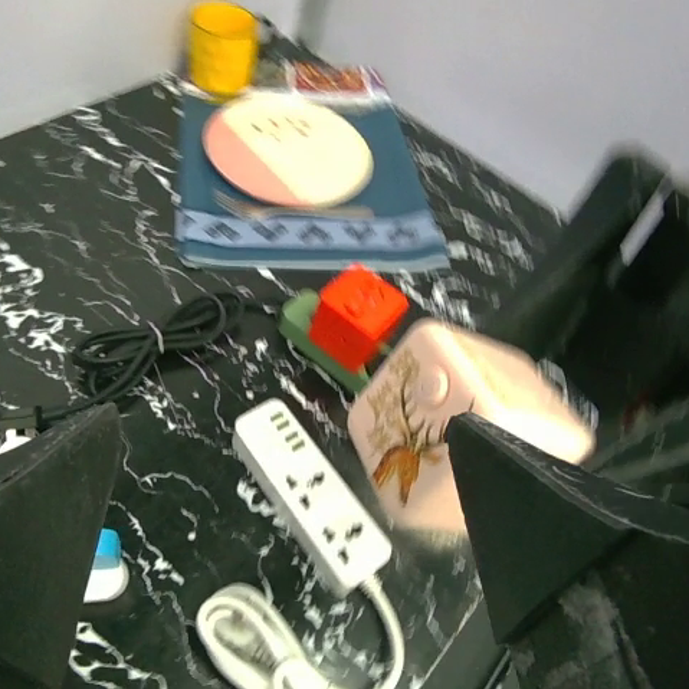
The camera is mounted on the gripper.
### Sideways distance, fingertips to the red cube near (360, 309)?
My estimate is 56 millimeters right.

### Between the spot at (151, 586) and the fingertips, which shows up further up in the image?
In the image, the fingertips appear further up.

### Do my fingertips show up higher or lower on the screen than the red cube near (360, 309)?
In the picture, the fingertips appear lower than the red cube near (360, 309).

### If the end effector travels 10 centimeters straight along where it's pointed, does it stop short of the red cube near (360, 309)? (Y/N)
Y

